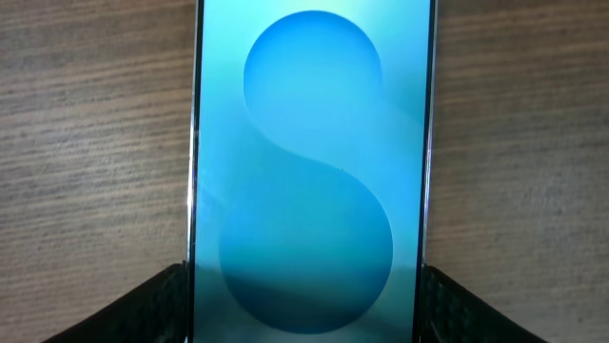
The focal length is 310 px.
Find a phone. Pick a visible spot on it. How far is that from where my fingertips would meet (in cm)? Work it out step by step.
Where the fingertips would meet: pixel (302, 282), depth ≈ 9.5 cm
Phone: pixel (311, 132), depth ≈ 8.9 cm
Ahead = object depth - fingertip depth = 8.9 - 9.5 = -0.6 cm
Right of the fingertips ≈ 0.3 cm
Down from the fingertips ≈ -4.5 cm
Total distance = √(ahead² + right² + down²) = √((-0.6)² + 0.3² + (-4.5)²) = 4.5 cm
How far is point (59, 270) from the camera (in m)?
0.102
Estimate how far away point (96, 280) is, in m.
0.102
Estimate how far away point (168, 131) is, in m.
0.101
